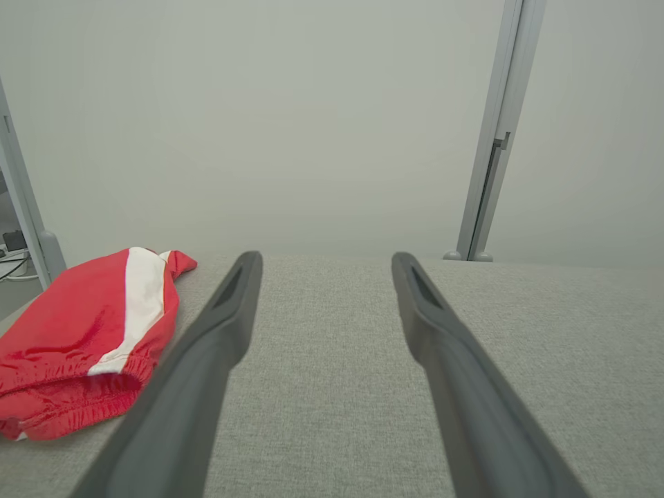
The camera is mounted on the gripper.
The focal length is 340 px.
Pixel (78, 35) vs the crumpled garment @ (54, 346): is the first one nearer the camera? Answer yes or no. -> no
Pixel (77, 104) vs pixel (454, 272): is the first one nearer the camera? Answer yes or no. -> no
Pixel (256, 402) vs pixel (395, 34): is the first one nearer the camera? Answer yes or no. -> yes
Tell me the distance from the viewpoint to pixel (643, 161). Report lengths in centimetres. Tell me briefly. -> Approximately 64.5 cm.
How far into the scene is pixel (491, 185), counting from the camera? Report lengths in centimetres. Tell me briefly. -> That's 69.6 cm.
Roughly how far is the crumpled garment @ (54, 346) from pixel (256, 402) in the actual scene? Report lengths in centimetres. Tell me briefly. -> 16.3 cm or so.
